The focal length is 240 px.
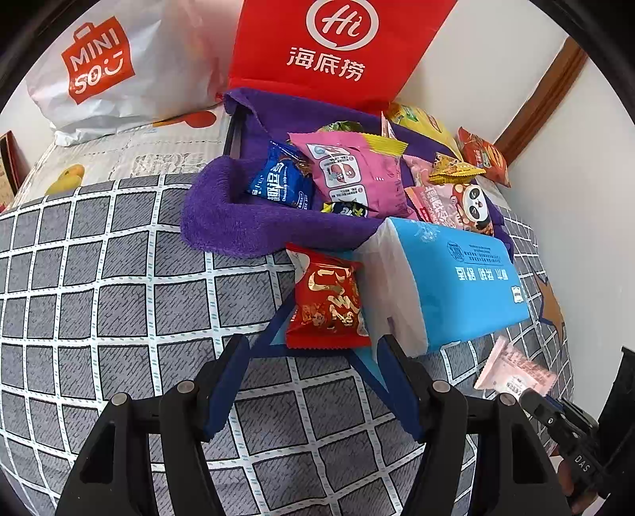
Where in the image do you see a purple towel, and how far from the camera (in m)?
[238,226], 0.140 m

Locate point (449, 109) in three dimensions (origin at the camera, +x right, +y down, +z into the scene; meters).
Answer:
(0.312, -0.381, 0.395)

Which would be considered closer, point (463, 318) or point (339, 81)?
point (463, 318)

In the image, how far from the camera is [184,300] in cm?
13.8

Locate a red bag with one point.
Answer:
[337, 48]

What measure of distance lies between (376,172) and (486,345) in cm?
20.3

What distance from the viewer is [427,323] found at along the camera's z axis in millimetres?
118

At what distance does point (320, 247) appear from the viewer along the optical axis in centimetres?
17.1

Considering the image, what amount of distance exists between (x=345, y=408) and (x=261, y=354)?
0.064 m

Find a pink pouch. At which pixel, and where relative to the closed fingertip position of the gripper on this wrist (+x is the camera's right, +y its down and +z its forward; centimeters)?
[349,171], offset (2.5, -10.5, 2.2)

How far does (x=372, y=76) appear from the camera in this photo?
23.0 cm

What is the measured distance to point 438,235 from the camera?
14.9cm

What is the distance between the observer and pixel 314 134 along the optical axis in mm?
162

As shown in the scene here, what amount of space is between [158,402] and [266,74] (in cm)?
32.8

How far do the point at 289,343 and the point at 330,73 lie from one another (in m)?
0.307

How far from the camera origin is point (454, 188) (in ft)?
0.717

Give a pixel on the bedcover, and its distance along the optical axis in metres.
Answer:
[119, 298], 0.120 metres

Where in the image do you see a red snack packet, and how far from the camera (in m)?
[328,302], 0.143 m

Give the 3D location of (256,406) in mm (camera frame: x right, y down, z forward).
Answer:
(-33, 74, 123)

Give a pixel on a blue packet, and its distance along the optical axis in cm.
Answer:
[282,183], 18.0 cm

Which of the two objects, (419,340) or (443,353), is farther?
(443,353)

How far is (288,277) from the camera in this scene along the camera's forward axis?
0.167m
